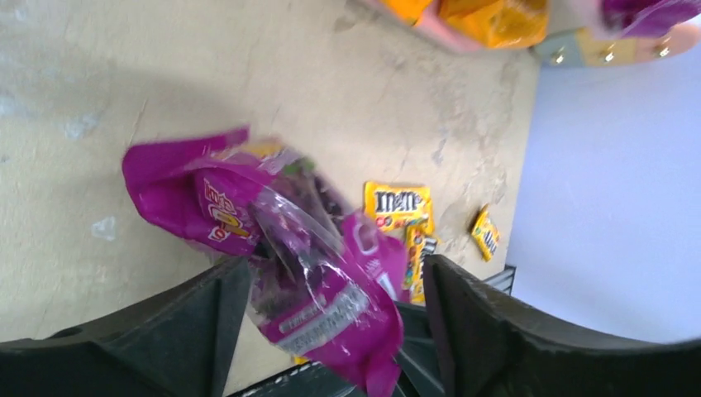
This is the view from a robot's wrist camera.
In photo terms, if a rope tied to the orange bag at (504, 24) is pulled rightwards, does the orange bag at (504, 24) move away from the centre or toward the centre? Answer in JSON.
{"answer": "away from the centre"}

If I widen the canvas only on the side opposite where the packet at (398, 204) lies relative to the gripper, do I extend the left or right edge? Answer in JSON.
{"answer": "left"}

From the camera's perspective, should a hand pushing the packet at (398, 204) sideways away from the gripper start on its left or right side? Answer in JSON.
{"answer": "left"}

